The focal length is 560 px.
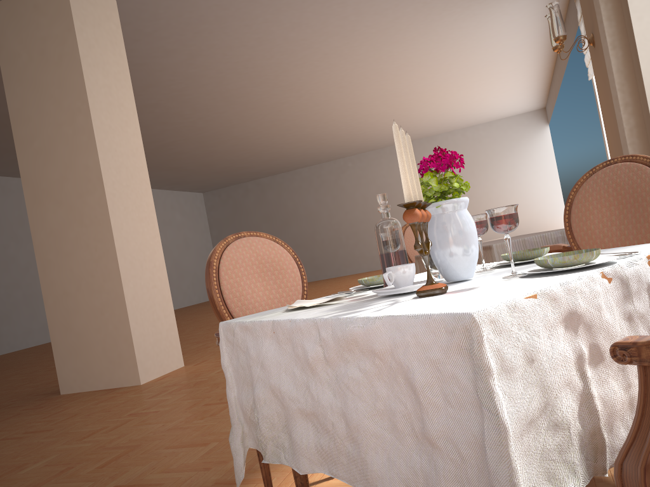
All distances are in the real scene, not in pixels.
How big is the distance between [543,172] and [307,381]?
17.7 m

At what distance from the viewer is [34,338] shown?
513 inches

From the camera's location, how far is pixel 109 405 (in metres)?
4.16

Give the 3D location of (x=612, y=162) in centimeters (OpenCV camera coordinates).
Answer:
(96, -29, 187)

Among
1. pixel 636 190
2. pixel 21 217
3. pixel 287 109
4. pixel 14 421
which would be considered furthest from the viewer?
pixel 21 217

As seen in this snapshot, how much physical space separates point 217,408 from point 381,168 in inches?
635

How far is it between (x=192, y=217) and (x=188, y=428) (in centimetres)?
1778

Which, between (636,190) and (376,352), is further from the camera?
(636,190)

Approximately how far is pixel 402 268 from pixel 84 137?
14.6 ft

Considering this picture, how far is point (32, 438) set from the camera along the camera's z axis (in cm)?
356

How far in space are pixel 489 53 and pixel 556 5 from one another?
283 inches

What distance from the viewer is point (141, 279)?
508 centimetres

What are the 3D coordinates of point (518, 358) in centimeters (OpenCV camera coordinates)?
(27, 15, 78)

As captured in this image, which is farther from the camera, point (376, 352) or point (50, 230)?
point (50, 230)

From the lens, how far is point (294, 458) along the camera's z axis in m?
1.15

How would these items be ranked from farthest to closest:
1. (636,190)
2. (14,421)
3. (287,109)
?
(287,109) > (14,421) > (636,190)

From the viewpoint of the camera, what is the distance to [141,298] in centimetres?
502

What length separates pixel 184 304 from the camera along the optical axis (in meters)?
18.8

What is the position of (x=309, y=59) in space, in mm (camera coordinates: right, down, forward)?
(-254, -3119, 9210)

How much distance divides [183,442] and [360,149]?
16158mm

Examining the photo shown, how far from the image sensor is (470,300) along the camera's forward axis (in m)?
0.87

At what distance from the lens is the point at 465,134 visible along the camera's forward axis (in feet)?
59.0

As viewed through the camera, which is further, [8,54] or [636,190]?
[8,54]
